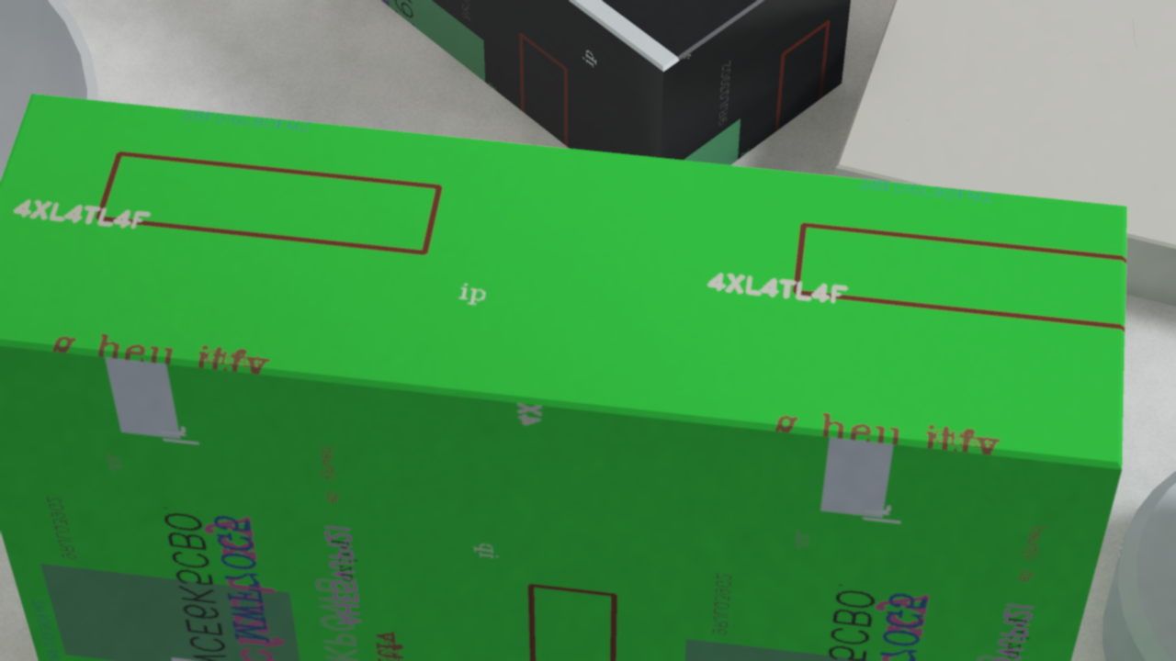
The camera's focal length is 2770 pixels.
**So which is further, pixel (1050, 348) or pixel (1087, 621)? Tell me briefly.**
Of pixel (1050, 348) and pixel (1087, 621), the one with the larger depth is pixel (1087, 621).

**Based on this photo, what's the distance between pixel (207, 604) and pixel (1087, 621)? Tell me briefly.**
Between pixel (207, 604) and pixel (1087, 621), the distance is 12.0 in.

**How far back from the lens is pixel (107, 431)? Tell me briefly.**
Pixel (107, 431) is at a depth of 18.3 in.

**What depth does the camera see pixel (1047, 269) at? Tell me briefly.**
Pixel (1047, 269) lies at roughly 18.1 in from the camera.

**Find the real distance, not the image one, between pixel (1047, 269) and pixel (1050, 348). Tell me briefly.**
Taking depth into account, pixel (1047, 269) and pixel (1050, 348) are 0.7 in apart.

